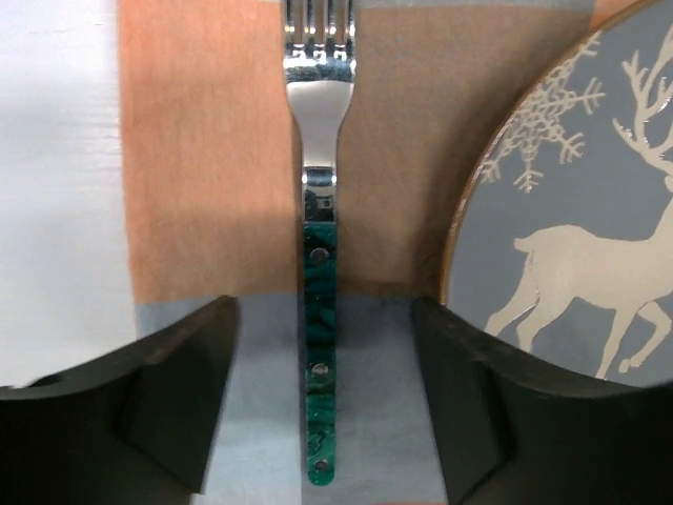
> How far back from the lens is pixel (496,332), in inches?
Around 6.1 inches.
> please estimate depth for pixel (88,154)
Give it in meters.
Around 0.141 meters.
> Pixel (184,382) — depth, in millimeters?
Around 100 millimeters.
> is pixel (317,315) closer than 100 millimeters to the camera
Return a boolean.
False
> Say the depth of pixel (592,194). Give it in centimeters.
Around 14.6 centimeters.
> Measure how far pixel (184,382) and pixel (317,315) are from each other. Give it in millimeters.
Around 61 millimeters.
